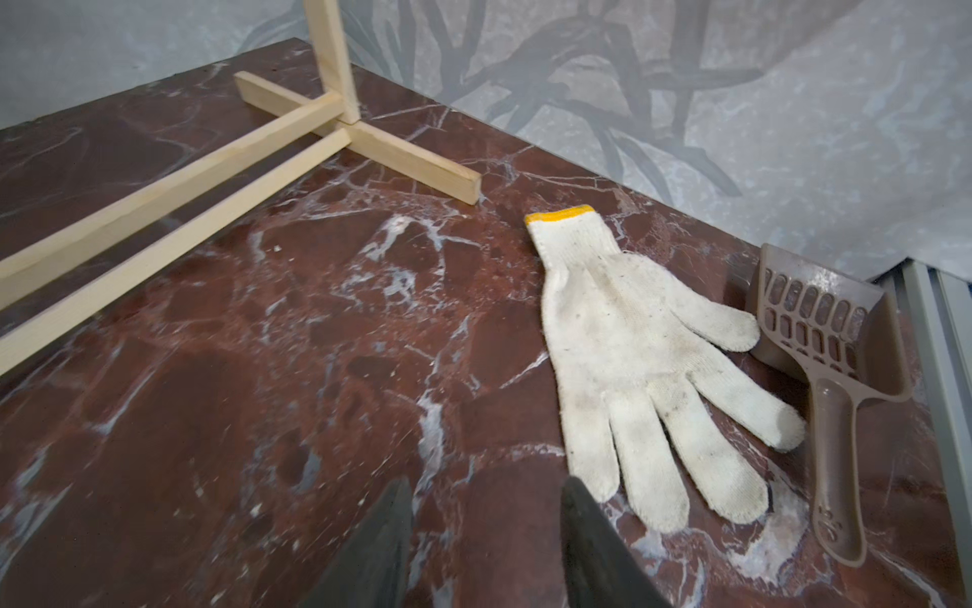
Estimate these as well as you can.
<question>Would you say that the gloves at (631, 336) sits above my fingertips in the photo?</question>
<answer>yes</answer>
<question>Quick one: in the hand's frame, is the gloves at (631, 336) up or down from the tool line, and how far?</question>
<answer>3.3 centimeters down</answer>
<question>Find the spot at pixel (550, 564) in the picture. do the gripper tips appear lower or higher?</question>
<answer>higher</answer>
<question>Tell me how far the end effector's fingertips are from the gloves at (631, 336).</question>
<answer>16.5 centimeters</answer>
